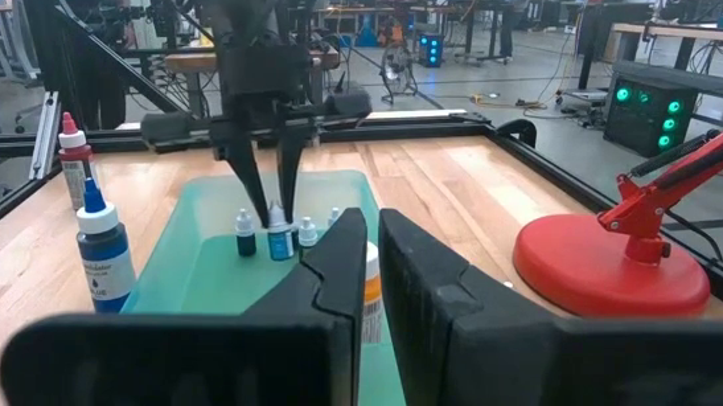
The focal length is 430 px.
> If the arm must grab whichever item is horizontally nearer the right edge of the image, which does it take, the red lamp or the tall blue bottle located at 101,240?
The red lamp.
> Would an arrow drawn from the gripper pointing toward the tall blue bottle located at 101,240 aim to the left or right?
Left.
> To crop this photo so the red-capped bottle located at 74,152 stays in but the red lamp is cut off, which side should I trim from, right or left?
Right.
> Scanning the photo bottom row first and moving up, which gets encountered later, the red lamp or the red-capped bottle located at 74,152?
The red-capped bottle.
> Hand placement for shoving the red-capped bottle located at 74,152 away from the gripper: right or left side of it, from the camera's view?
Right.
